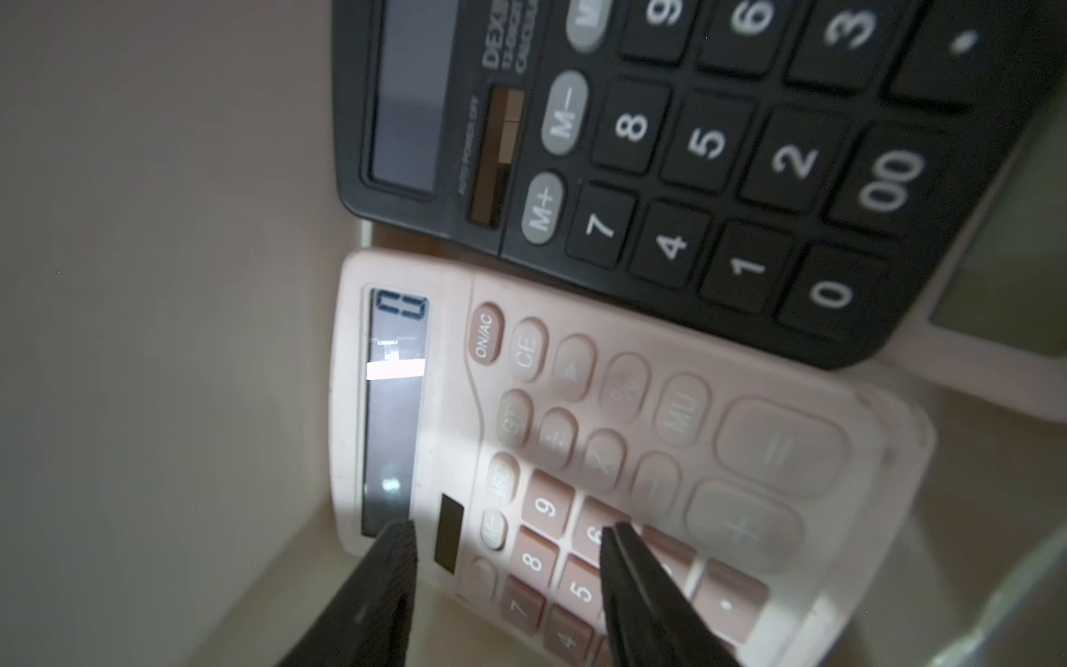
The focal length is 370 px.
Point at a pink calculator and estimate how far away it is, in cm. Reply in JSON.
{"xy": [535, 415], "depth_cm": 10.6}
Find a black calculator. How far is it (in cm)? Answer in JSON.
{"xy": [739, 163], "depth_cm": 7.8}
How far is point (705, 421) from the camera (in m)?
0.088
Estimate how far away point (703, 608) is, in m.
0.096
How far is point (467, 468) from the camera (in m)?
0.120
